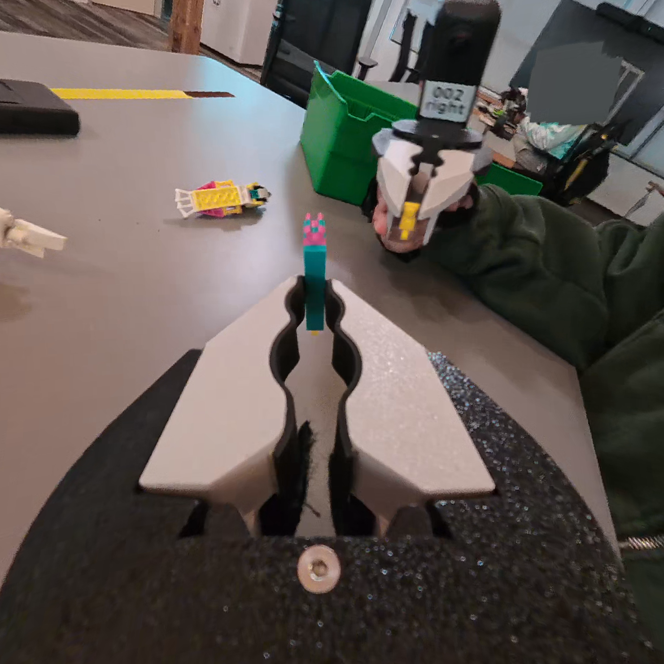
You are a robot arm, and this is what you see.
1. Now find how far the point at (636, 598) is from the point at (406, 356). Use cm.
around 24.5 cm
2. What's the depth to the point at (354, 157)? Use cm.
around 39.9 cm
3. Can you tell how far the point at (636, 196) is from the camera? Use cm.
around 502.4 cm
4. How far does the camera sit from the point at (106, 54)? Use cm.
around 48.9 cm
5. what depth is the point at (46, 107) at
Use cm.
around 28.3 cm
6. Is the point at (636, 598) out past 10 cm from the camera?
yes
